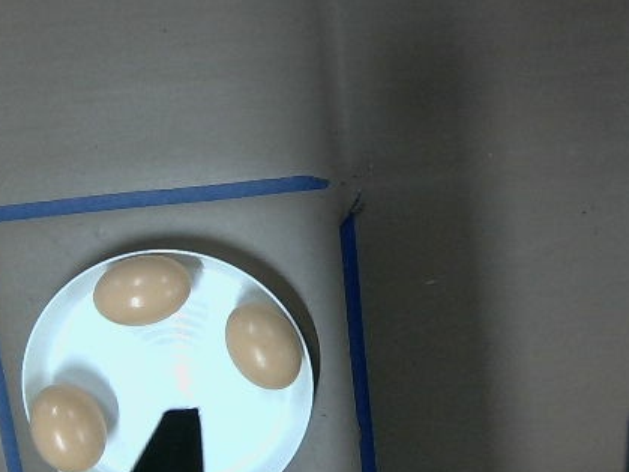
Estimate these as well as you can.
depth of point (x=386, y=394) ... 0.46 meters
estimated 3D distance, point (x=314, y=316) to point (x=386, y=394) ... 0.07 meters
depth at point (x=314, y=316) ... 0.45 meters
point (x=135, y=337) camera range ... 0.45 meters
